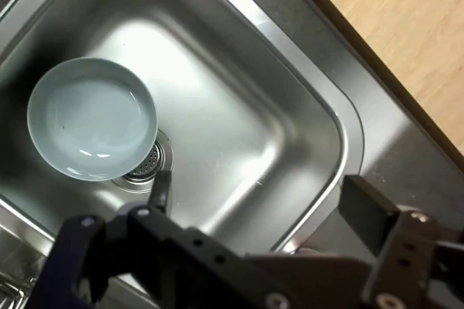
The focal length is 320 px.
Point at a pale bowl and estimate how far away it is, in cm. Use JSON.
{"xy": [93, 119], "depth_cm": 51.7}
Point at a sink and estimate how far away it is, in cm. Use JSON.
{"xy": [222, 119], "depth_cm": 55.1}
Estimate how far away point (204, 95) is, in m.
0.538
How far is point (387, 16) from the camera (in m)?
0.403
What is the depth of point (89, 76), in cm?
49.6
